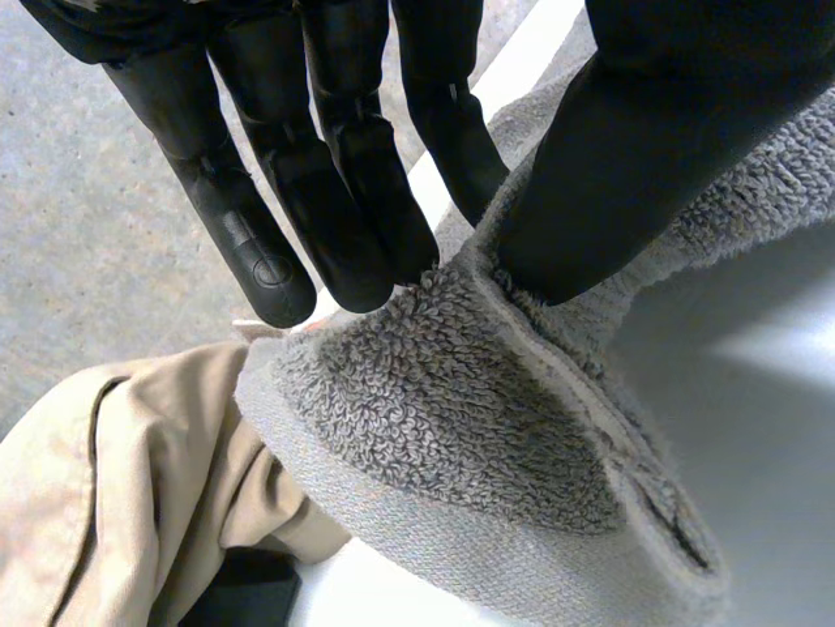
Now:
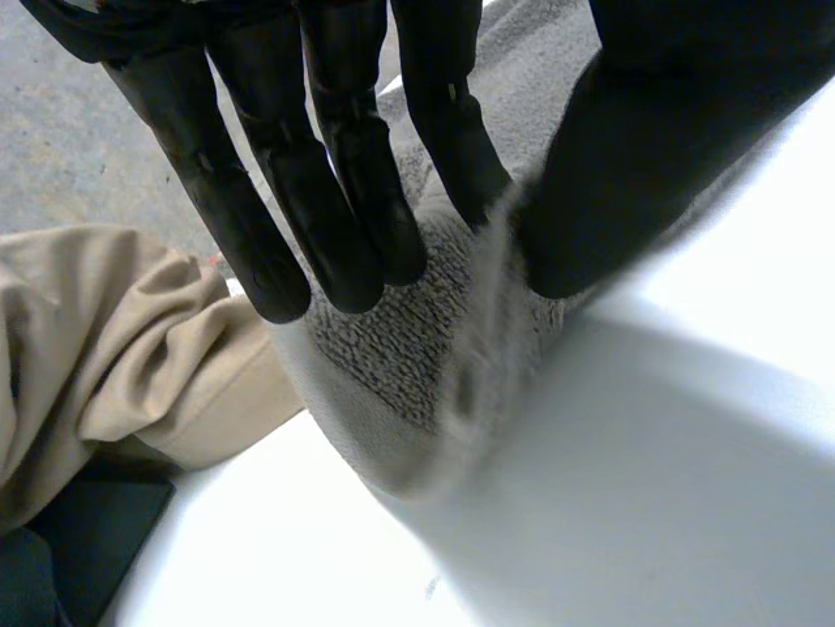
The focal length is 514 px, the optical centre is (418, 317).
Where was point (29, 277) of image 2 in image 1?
[162, 408]
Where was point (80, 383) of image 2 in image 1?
[217, 498]
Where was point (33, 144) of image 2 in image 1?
[139, 235]
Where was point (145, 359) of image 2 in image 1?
[265, 466]
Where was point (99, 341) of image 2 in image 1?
[229, 457]
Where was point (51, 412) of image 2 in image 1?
[189, 527]
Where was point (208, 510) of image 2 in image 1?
[335, 607]
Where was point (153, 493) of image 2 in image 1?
[282, 587]
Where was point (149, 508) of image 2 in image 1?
[280, 603]
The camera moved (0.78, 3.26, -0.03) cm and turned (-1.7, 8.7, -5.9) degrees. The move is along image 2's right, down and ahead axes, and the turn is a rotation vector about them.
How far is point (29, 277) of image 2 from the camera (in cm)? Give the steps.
Same point in image 1: (162, 408)
Lens distortion: small
With the camera's turn undone = (162, 408) rotated by (1.7, -8.7, 5.9) degrees = (49, 367)
Parallax in y = 367 - 277 = 90 px
Pixels from centre = 367 - 317 = 50 px
Depth = (focal length × move down - pixels from centre × move ahead) / parallax = (514 × 3.26 - 50 × (-0.03)) / 90 = (1675.64 - (-1.5)) / 90 = 1677.14 / 90 = 18.6 cm
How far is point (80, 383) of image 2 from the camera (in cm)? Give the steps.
Same point in image 1: (217, 498)
Lens distortion: small
With the camera's turn undone = (217, 498) rotated by (1.7, -8.7, 5.9) degrees = (105, 467)
Parallax in y = 467 - 383 = 84 px
Pixels from centre = 467 - 317 = 150 px
Depth = (focal length × move down - pixels from centre × move ahead) / parallax = (514 × 3.26 - 150 × (-0.03)) / 84 = (1675.64 - (-4.5)) / 84 = 1680.14 / 84 = 20.0 cm
